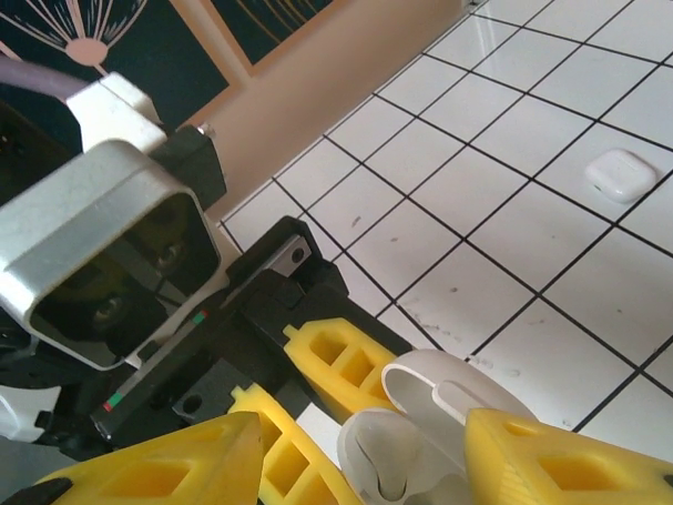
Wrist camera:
What left-right shift would put the TCP in line with the earbud located at (388, 438), in centimetres?
Answer: 0.6 cm right
Tell me the gap between the fingertips and the charging case located at (435, 387). I need it in centimetres.
Answer: 1.9 cm
how far do the fingers have to go forward to get to the earbud located at (388, 438)
I need it in centimetres.
Answer: 1.0 cm
Up or down in my own frame, to aim at the earbud located at (388, 438)?
Answer: down
